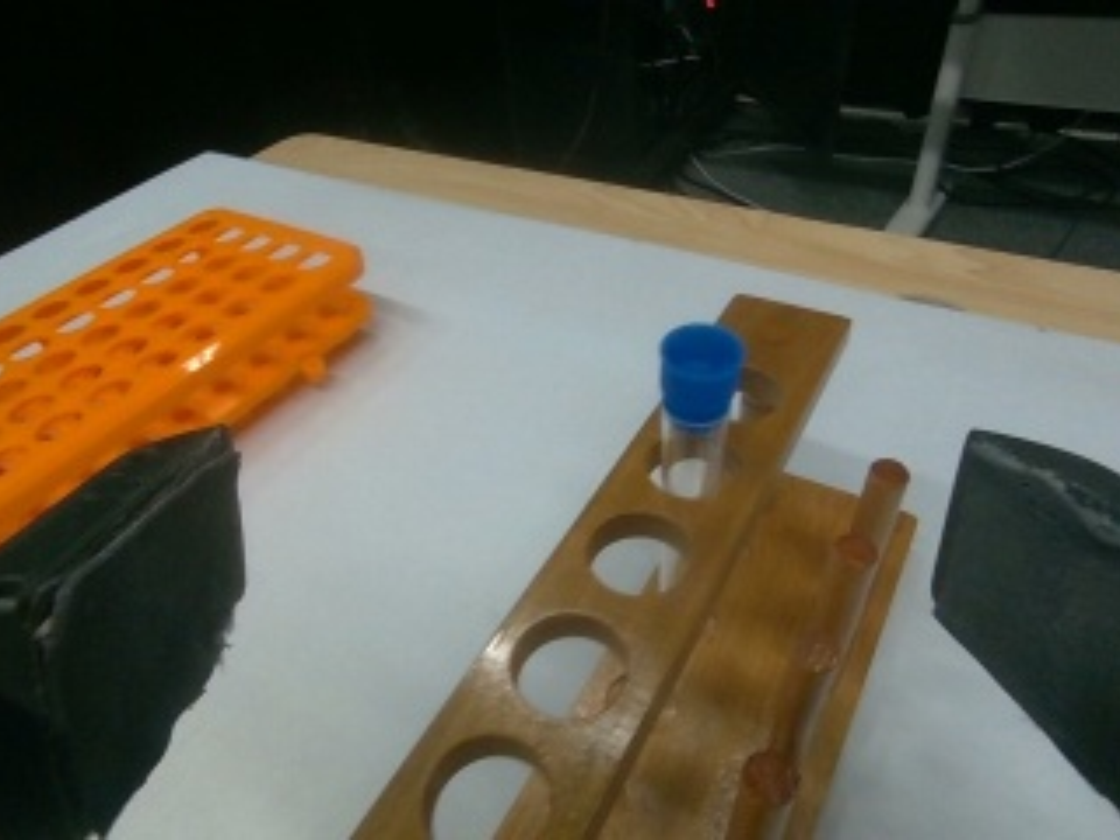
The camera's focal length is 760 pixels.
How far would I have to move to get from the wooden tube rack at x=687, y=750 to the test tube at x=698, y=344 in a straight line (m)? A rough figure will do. 0.11
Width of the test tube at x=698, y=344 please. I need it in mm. 13
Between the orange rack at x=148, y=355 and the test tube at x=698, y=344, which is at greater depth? orange rack
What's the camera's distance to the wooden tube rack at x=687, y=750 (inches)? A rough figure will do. 8
